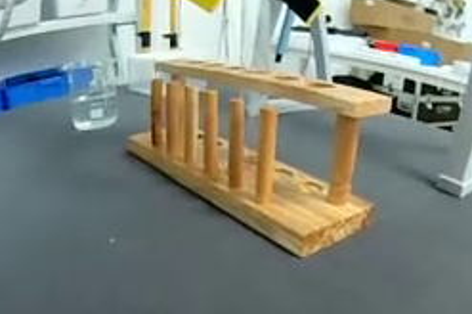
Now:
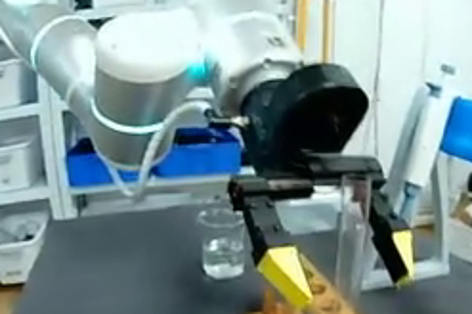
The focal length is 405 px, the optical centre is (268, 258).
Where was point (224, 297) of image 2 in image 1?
[101, 136]
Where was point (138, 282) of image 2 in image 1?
[3, 149]
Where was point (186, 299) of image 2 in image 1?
[59, 148]
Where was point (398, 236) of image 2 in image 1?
out of view
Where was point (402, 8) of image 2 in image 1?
out of view
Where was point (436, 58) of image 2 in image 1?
out of view
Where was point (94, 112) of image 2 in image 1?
out of view
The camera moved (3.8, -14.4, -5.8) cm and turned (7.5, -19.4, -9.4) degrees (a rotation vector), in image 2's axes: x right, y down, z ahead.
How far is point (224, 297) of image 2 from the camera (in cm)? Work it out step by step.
Same point in image 1: (101, 136)
Lens distortion: too large to triangulate
Depth by eye ~ 52.2 cm
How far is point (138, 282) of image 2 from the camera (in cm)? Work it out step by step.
Same point in image 1: (3, 149)
Lens distortion: too large to triangulate
Depth by eye ~ 55.3 cm
